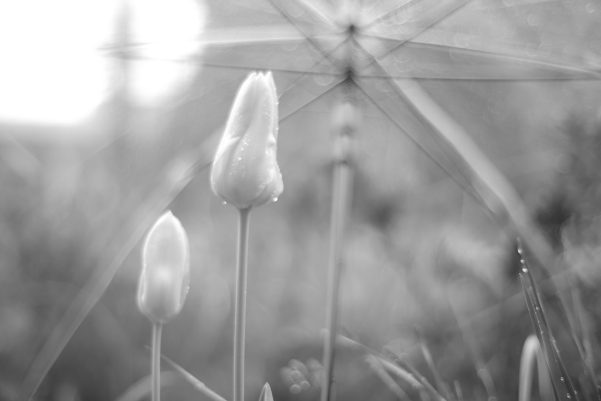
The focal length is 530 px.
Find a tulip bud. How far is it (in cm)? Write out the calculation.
Pixel: (249, 147)
Opposite edges: (242, 208), (259, 73)
Apparent span = √((259 - 242)² + (208 - 73)²) = 136 px
Actual span ≈ 6.0 cm
Distance = focal length × actual span / apparent span = 530 × 6.0 / 136 = 23.4 cm
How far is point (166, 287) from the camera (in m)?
0.250
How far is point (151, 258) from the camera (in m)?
0.249
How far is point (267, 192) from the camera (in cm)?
24.2
